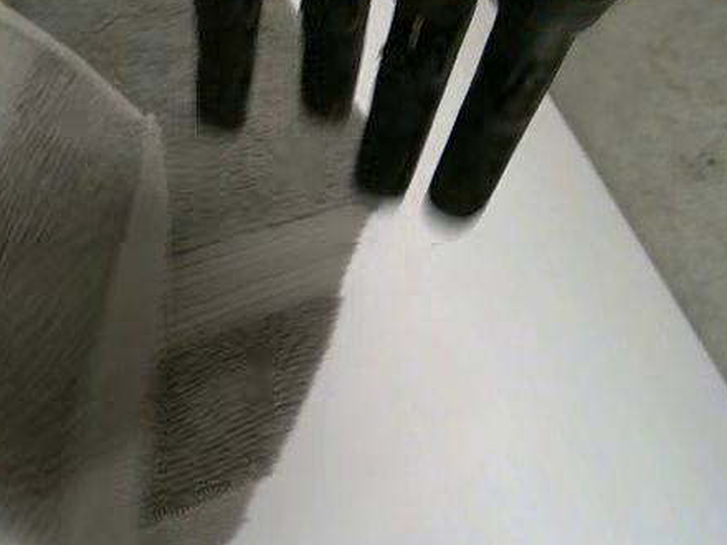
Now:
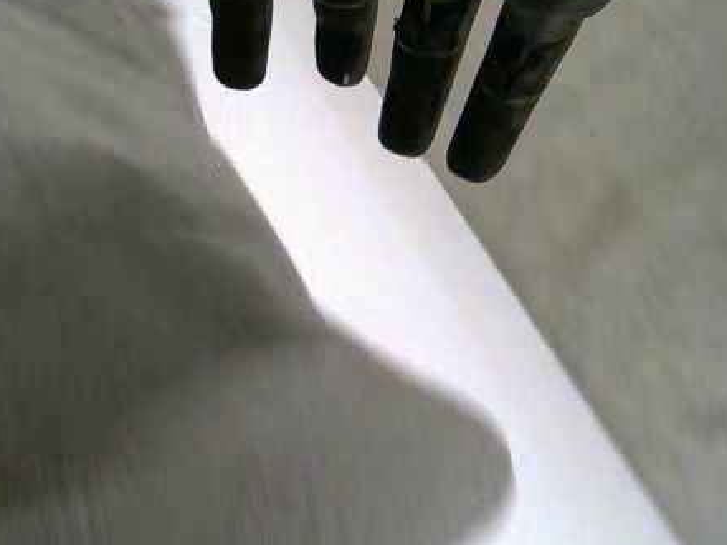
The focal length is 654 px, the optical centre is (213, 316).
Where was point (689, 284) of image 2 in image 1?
[694, 33]
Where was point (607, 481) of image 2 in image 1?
[597, 221]
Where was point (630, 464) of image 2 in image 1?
[625, 213]
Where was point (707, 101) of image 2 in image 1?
out of view
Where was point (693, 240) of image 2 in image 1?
out of view
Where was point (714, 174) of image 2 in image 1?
out of view
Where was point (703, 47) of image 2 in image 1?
out of view
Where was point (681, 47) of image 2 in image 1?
out of view
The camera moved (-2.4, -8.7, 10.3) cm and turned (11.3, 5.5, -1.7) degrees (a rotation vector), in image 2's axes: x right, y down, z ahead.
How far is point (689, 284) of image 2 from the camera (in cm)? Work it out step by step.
Match in image 1: (694, 33)
Lens distortion: small
With the camera's turn undone = (694, 33) rotated by (-11.3, -5.5, 1.7) degrees = (585, 199)
Parallax in x = 585 - 689 = -104 px
Pixels from centre = 585 - 213 = 372 px
Depth = (focal length * move right - pixels from centre * move ahead) / parallax = (654 * (-2.4) - 372 * 10.3) / (-104) = (-1569.6 - 3831.6) / (-104) = -5401.2 / (-104) = 51.9 cm
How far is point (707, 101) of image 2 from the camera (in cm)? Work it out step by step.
Match in image 1: out of view, so can't triangulate
Estimated depth ~ 49.8 cm
